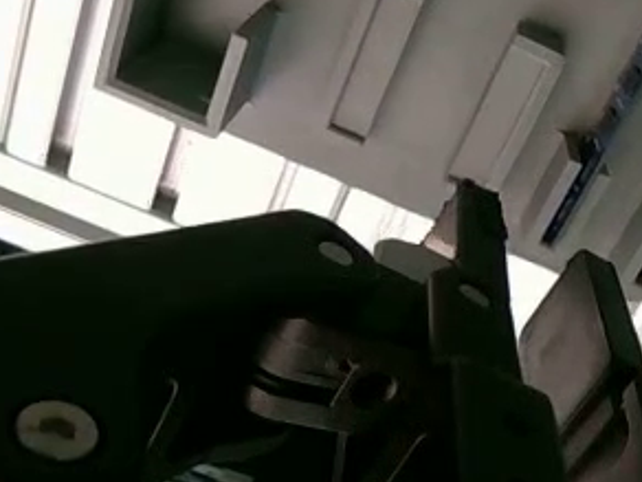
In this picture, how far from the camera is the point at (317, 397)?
Depth: 110 mm.
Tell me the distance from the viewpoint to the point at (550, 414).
About 97 mm from the camera.
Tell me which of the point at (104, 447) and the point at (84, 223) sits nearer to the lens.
The point at (104, 447).
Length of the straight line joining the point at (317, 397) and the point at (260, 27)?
182 mm or so.
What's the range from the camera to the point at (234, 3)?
292 mm or so.
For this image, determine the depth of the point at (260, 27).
Around 271 mm.
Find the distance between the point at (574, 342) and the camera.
I'd estimate 144 mm.
